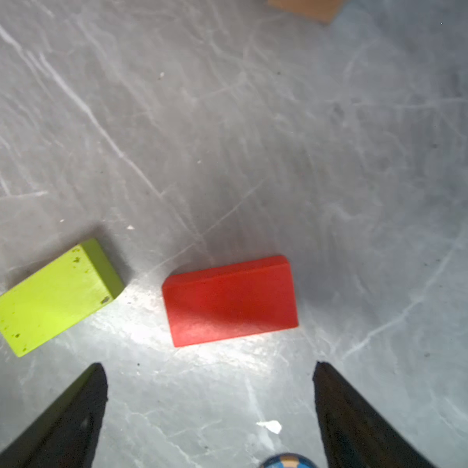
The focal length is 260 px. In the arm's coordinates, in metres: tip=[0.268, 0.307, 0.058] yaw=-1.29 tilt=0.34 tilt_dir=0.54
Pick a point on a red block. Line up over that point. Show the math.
Red block: at (232, 301)
Going straight down, the gripper lands at: (212, 332)
Offset right in the picture ~ 0.008 m
Offset up in the picture ~ 0.014 m
Picture right, in the arm's axes = (cos(yaw), sin(yaw)) = (cos(-1.29), sin(-1.29)) = (0.277, -0.961)
Picture up, in the arm's axes = (-sin(yaw), cos(yaw)) = (0.961, 0.277)
Move = offset right * picture right + offset up * picture up = 0.008 * (0.277, -0.961) + 0.014 * (0.961, 0.277) = (0.016, -0.004) m
New position = tip + move = (0.268, 0.307) + (0.016, -0.004) = (0.284, 0.303) m
Length of the move = sqrt(0.016**2 + (-0.004)**2) = 0.016 m
Lined up before the move (within 0.02 m)? 0.016 < 0.02, so yes
